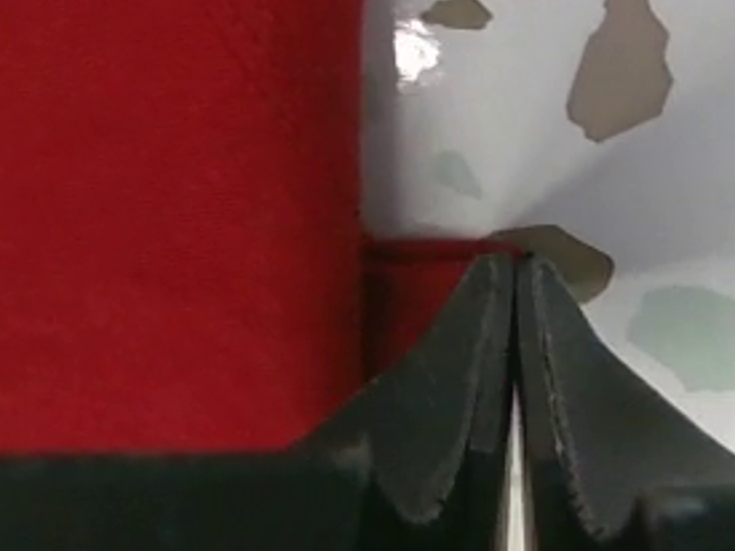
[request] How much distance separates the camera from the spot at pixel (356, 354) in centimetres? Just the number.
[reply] 16.3
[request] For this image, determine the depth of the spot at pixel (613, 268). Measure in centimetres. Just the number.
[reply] 14.9
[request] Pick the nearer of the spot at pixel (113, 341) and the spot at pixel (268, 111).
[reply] spot at pixel (268, 111)
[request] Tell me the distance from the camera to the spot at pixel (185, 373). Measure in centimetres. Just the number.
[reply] 17.9
